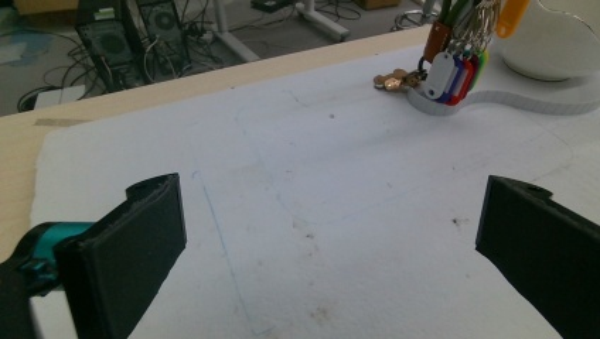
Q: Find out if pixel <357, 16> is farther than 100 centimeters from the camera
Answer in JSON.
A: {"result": true}
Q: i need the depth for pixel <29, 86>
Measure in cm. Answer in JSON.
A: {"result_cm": 151.3}
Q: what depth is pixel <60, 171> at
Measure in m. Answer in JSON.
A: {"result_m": 0.268}
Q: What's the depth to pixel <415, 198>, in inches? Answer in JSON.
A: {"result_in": 9.9}
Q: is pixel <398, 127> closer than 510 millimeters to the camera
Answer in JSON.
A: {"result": true}
